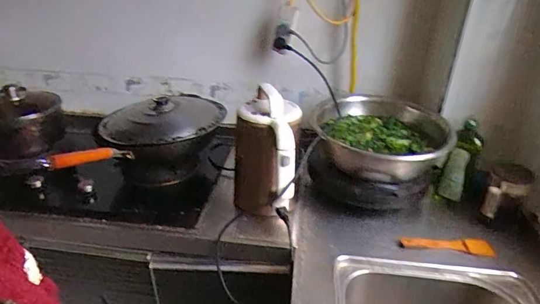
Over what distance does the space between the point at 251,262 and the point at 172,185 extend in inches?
12.37

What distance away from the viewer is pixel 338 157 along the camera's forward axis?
2.857 feet

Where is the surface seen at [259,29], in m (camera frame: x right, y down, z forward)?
(-0.030, -0.355, 1.076)

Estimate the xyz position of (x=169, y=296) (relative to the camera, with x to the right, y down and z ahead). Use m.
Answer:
(-0.240, 0.344, 0.883)

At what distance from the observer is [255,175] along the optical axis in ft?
2.817

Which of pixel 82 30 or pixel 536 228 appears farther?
pixel 82 30

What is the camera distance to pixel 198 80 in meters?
1.242

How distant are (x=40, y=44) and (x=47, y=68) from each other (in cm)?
8.3

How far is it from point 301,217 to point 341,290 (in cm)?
22.5

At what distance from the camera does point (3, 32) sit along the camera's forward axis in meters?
1.210

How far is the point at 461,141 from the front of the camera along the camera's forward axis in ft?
3.127

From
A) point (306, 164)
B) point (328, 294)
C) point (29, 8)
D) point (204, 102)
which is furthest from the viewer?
point (29, 8)

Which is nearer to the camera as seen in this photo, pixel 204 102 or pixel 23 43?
pixel 204 102

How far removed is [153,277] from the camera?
34.89 inches

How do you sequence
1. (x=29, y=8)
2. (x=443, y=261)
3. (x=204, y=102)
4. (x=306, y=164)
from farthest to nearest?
1. (x=29, y=8)
2. (x=204, y=102)
3. (x=306, y=164)
4. (x=443, y=261)

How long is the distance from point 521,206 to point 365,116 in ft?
1.424

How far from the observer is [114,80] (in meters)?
1.261

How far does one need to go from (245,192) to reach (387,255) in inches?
13.97

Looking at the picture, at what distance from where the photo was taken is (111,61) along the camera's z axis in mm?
1264

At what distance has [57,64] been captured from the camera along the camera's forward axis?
126.1 cm

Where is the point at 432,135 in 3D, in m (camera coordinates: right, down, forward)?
(0.407, -0.040, 0.928)

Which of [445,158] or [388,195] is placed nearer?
[388,195]

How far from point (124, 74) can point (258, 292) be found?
0.850m
